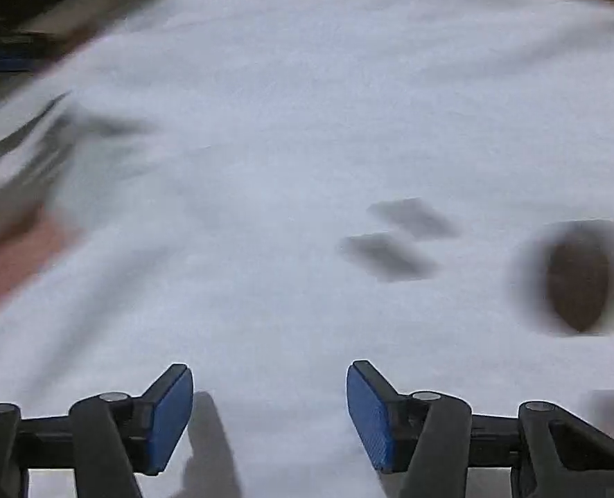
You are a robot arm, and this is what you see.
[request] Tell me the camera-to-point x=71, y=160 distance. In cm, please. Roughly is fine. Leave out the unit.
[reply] 29
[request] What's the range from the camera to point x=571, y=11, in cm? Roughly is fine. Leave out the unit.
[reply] 27
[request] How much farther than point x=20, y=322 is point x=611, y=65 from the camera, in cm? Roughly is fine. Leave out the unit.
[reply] 4
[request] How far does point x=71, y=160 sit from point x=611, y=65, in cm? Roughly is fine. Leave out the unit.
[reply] 33
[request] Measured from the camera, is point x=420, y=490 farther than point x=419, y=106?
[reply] No
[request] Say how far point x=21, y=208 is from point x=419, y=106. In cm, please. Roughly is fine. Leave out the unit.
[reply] 23
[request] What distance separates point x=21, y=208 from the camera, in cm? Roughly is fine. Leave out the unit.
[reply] 27
